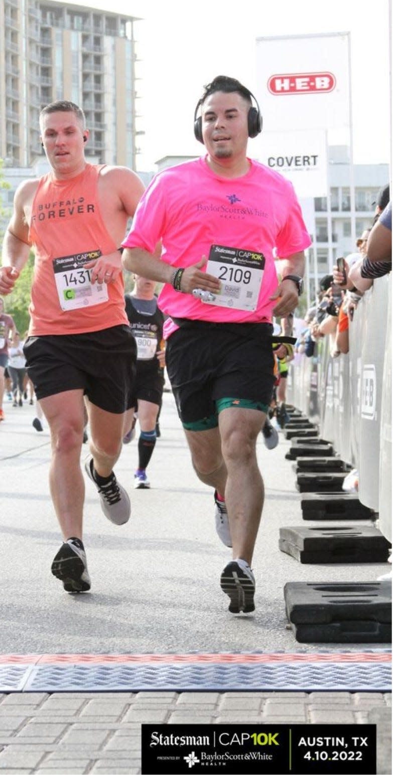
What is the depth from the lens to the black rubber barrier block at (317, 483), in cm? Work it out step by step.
Edges: (295, 483), (343, 483)
Actual size across the line of sight ≈ 37.4 cm
Size in the image = 343 − 295 = 48 px
Focal length ≈ 1490 px
Depth = focal length × actual size ÷ size in the image = 1490 × 37.4 ÷ 48 = 1161.0 cm
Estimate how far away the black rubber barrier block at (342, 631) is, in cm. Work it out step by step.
Edges: (294, 632), (391, 632)
Actual size across the line of sight ≈ 35.4 cm
Size in the image = 391 − 294 = 97 px
Depth = focal length × actual size ÷ size in the image = 1490 × 35.4 ÷ 97 = 543.8 cm
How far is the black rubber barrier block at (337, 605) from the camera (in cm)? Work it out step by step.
Edges: (284, 603), (391, 602)
Actual size across the line of sight ≈ 38.9 cm
Size in the image = √((391 − 284)² + (603 − 602)²) = 107 px
Depth = focal length × actual size ÷ size in the image = 1490 × 38.9 ÷ 107 = 541.7 cm
